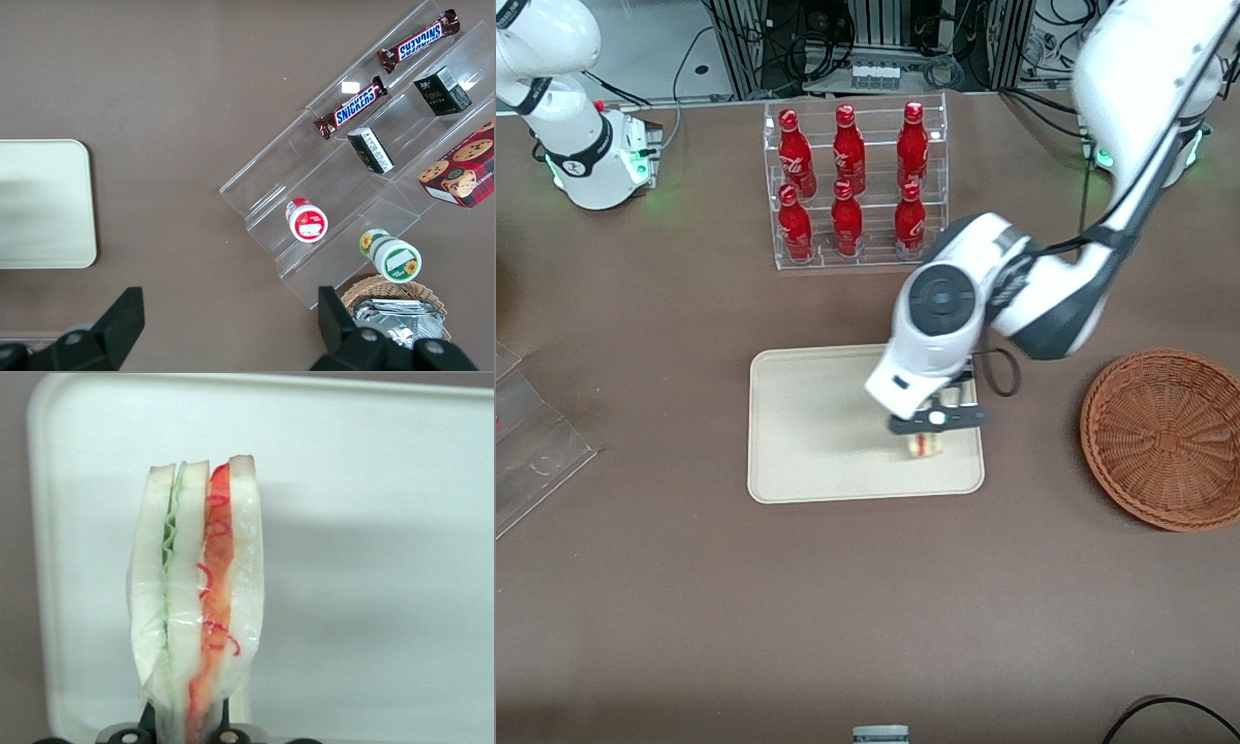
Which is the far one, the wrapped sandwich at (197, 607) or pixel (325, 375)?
Pixel (325, 375)
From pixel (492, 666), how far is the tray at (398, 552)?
11.0 cm
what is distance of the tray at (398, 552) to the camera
28.1 cm
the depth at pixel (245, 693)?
14.6 cm
